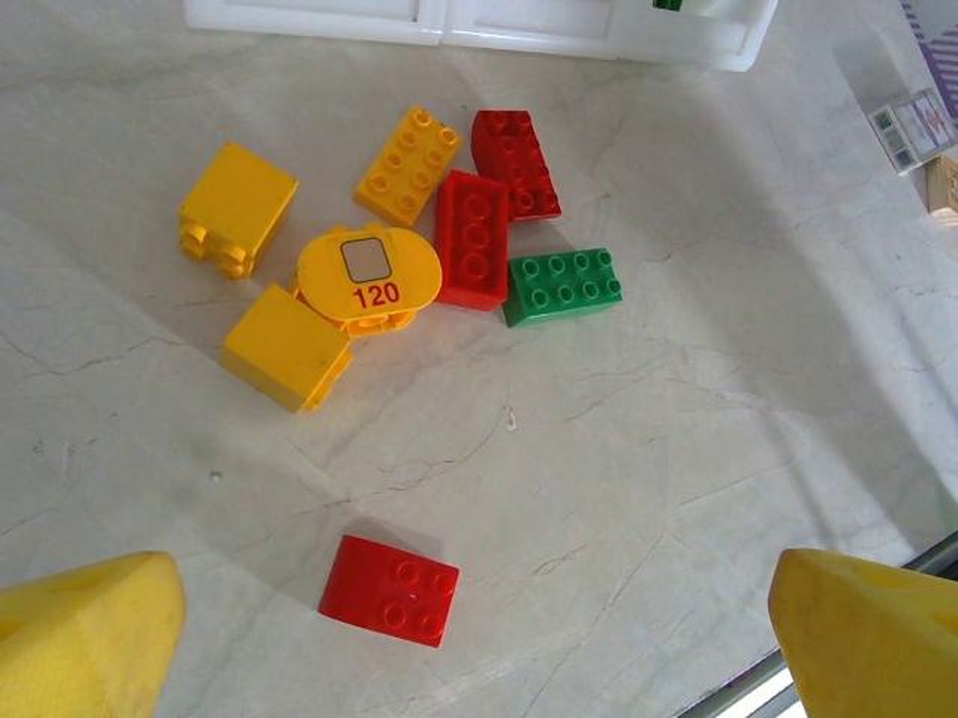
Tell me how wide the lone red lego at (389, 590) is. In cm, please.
approx. 3.1 cm

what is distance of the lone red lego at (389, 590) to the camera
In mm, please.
approx. 233 mm

